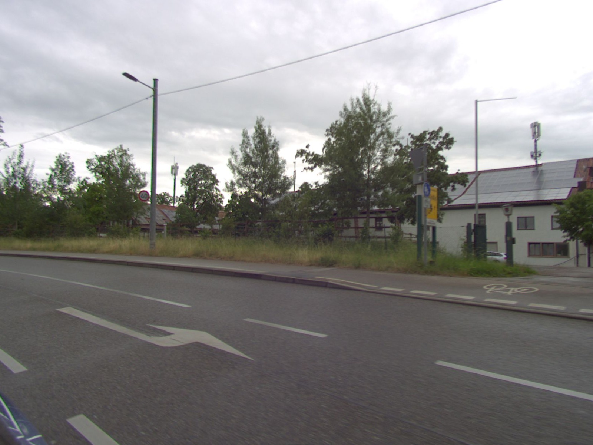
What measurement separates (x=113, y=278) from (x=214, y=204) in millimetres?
51815

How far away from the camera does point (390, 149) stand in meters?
17.1

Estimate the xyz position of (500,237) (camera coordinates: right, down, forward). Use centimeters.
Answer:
(2333, 162, 4222)

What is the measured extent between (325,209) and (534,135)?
33.9 m

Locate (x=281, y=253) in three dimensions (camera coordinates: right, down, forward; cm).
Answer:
(-59, 119, 1446)

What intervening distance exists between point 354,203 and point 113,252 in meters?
13.8

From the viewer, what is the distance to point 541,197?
135ft

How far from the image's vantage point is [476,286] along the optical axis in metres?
8.09

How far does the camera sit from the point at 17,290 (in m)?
9.24

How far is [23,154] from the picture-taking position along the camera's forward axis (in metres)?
38.6

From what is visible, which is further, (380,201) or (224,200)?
(224,200)

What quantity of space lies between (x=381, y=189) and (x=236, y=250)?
7.73 meters

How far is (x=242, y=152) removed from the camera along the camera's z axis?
2318 cm

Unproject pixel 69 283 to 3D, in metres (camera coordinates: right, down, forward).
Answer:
(-6.26, 1.63, 10.22)

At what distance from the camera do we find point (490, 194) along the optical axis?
1930 inches

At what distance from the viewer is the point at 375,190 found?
17.9 m

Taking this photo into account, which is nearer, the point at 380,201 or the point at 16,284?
the point at 16,284

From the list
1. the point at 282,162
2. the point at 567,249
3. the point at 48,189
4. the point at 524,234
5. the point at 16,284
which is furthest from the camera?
the point at 524,234

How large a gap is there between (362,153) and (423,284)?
10874mm

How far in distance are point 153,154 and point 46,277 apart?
376 inches

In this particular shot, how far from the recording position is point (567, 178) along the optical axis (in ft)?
152

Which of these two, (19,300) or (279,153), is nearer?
(19,300)

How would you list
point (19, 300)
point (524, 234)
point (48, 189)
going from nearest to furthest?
point (19, 300), point (48, 189), point (524, 234)
